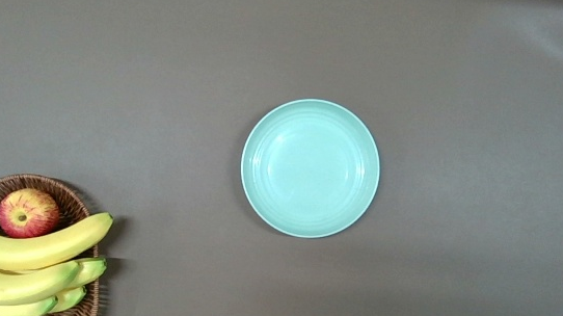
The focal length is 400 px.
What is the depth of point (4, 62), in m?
0.60
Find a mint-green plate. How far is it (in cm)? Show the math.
Position in the image: (311, 156)
Opposite edges: (241, 168), (379, 168)
Size in pixels = 379 - 241 = 138 px
True size: about 19.8 cm
Depth = focal length * true size / size in pixels = 400 * 19.8 / 138 = 57.4 cm
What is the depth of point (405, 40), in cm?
59.7
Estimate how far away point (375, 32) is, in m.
0.60
